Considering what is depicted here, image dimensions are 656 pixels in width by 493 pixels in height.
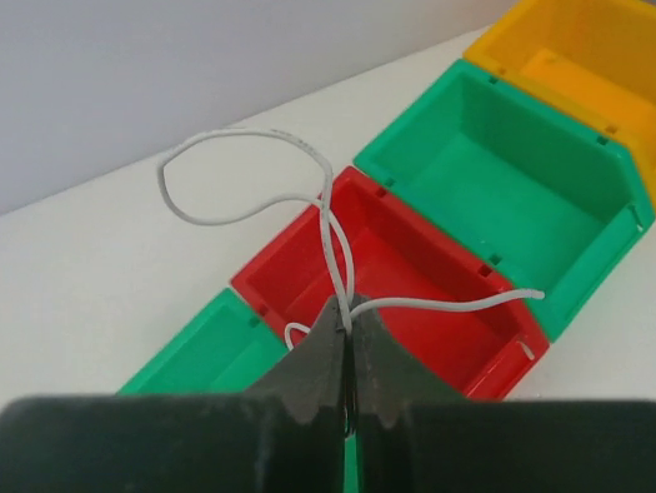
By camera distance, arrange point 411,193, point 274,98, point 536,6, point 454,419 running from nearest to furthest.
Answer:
point 454,419 < point 411,193 < point 536,6 < point 274,98

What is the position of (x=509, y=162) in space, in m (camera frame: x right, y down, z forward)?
(0.152, -0.071, 0.400)

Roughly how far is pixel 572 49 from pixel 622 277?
20.4 centimetres

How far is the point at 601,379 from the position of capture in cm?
32.2

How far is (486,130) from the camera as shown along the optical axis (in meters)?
0.39

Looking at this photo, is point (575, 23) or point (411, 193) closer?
point (411, 193)

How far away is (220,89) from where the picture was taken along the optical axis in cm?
45.4

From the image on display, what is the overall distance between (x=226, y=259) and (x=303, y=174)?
0.337 feet

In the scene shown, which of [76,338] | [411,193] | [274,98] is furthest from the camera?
[274,98]

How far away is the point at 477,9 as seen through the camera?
17.72 inches

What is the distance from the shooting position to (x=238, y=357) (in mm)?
386

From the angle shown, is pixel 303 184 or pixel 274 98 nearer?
pixel 303 184

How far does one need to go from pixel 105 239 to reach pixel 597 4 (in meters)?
0.47

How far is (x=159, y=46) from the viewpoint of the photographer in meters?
0.40

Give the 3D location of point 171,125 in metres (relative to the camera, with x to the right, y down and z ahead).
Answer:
(-0.149, -0.116, 0.475)

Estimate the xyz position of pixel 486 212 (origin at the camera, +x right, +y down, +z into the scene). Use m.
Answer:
(0.129, -0.028, 0.391)

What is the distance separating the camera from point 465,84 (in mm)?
366

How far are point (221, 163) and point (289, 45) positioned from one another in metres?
0.13

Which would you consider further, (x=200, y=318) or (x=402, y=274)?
(x=402, y=274)

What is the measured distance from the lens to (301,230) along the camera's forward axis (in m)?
0.34

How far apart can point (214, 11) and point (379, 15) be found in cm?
14.2

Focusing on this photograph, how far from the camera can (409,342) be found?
362mm

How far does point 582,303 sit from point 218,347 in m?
0.26
